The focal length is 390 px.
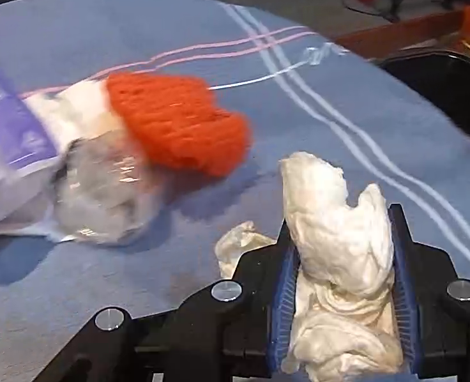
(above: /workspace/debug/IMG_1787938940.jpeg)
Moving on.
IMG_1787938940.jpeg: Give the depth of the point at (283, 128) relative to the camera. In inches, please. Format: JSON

{"value_in": 10.6}

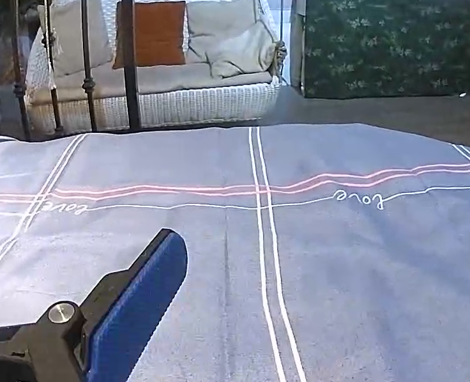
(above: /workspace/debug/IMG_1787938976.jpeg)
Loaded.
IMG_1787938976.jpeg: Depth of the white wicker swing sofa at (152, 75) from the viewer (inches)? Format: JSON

{"value_in": 63.9}

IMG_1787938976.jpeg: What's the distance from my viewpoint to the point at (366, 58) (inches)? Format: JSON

{"value_in": 87.4}

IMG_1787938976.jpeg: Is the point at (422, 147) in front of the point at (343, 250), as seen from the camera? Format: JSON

{"value": false}

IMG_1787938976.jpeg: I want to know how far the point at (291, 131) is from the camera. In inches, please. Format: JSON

{"value_in": 24.4}

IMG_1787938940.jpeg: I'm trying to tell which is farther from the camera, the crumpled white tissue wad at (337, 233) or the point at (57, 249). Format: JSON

{"value": "point at (57, 249)"}

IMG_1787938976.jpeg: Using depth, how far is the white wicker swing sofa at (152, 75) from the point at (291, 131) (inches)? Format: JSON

{"value_in": 45.9}

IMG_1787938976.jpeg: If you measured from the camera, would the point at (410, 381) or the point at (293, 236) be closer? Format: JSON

{"value": "point at (410, 381)"}

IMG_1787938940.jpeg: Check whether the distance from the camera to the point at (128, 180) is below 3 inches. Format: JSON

{"value": false}

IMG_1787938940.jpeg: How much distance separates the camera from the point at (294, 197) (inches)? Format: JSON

{"value_in": 4.1}

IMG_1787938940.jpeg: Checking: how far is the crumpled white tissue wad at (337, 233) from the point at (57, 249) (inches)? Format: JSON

{"value_in": 6.8}

